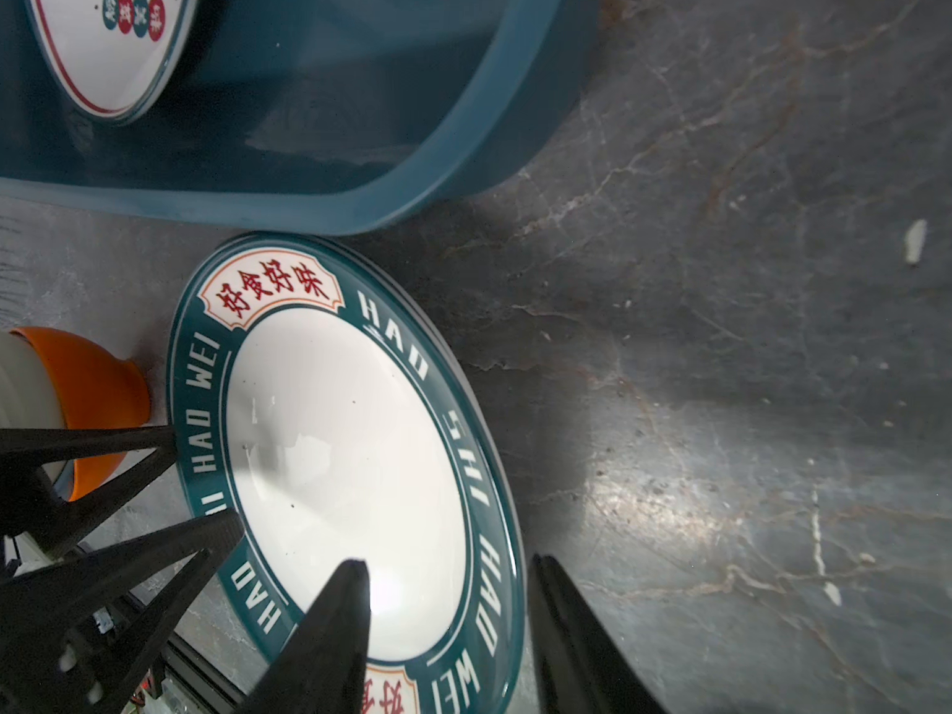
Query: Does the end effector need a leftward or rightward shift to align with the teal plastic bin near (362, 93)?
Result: left
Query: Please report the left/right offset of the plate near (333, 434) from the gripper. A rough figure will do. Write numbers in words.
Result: left forty-eight millimetres
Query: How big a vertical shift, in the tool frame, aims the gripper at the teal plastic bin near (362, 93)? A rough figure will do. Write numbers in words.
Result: up ninety-five millimetres
